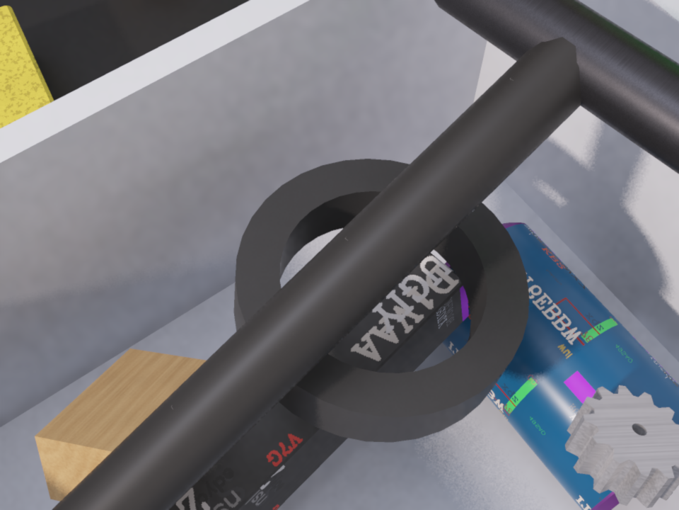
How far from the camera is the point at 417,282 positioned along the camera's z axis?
0.35 m

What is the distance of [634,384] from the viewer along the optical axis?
0.35 metres

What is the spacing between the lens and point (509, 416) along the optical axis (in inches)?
15.01

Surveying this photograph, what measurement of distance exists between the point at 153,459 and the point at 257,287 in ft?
0.25

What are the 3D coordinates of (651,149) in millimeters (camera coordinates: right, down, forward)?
(96, -32, 269)

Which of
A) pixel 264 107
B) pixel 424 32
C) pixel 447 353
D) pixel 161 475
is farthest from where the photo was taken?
pixel 447 353

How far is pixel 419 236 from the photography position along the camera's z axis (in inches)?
10.59

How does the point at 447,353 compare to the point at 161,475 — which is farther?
the point at 447,353

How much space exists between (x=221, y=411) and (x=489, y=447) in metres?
0.19

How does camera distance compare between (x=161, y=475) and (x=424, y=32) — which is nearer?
(x=161, y=475)

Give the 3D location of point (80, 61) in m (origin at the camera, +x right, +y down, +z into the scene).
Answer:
(-0.154, -0.115, 0.521)

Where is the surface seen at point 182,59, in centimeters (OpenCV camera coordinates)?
(-5.4, -6.7, 30.3)

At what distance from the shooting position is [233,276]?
443mm

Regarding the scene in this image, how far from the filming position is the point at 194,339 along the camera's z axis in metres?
0.43

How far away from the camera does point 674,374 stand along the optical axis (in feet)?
1.40

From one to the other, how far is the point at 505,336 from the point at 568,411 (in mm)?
67

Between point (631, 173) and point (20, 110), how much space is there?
0.30 metres

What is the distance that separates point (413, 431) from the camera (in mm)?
304

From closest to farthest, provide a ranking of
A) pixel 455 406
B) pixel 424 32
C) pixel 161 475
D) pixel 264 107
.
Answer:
1. pixel 161 475
2. pixel 455 406
3. pixel 264 107
4. pixel 424 32

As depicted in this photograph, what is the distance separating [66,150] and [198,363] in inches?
3.58

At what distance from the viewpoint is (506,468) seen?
40.4 cm

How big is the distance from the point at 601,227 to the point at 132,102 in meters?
0.24
